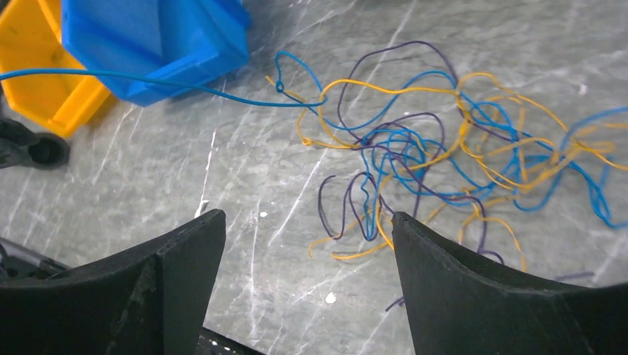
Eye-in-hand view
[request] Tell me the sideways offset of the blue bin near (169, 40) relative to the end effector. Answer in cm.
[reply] 18.9 to the left
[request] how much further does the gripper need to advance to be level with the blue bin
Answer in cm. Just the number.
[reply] 31.5
